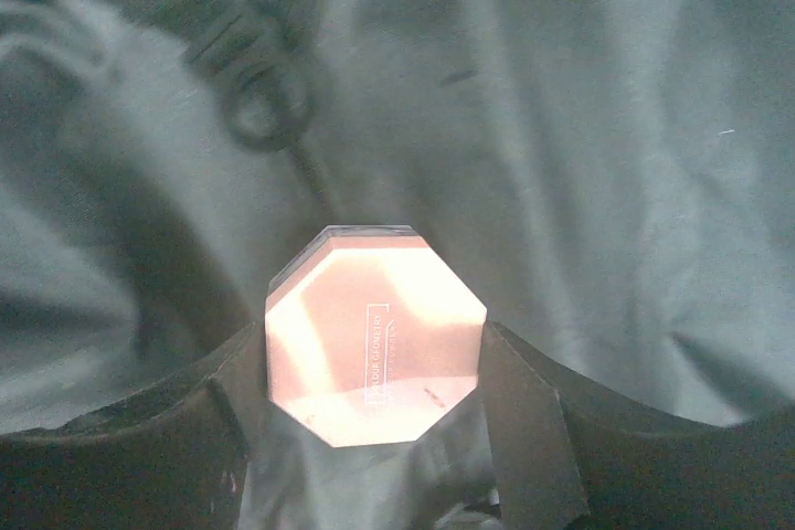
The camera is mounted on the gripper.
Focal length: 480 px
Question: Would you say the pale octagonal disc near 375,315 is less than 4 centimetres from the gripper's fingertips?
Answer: yes

